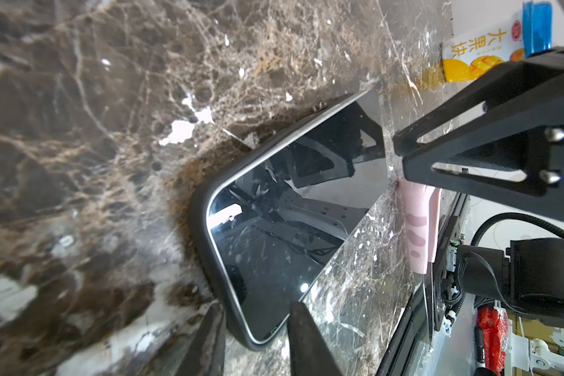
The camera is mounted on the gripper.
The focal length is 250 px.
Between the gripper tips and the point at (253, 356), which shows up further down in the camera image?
The point at (253, 356) is further down in the camera image.
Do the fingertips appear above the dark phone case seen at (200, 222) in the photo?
Nope.
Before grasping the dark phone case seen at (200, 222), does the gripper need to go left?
Yep.
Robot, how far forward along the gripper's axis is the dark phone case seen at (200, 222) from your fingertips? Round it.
About 1 cm, forward only.
